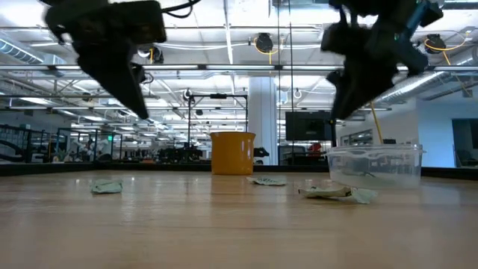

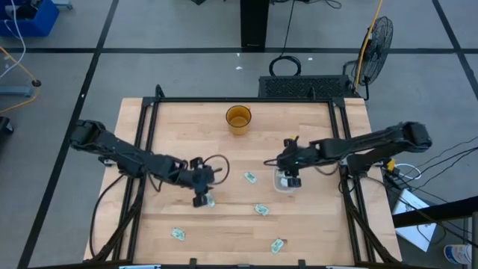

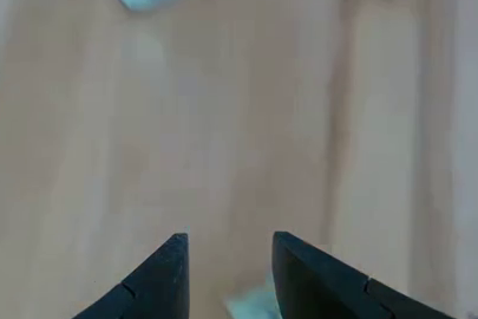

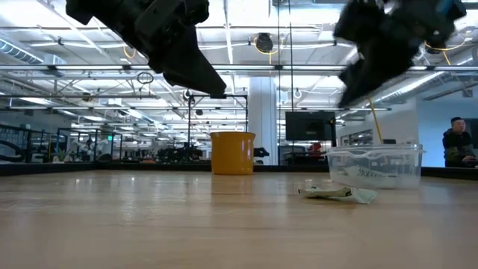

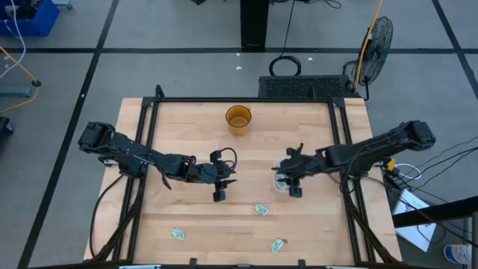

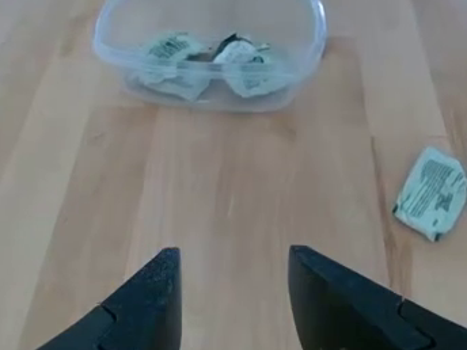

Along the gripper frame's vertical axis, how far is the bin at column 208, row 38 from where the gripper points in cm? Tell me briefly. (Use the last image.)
4.5 centimetres up.

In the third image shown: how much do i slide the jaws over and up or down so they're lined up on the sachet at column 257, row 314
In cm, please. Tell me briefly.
Just 2.1 centimetres right and 6.8 centimetres down.

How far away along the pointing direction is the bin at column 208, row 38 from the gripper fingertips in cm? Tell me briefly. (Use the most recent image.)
25.5 centimetres or so.

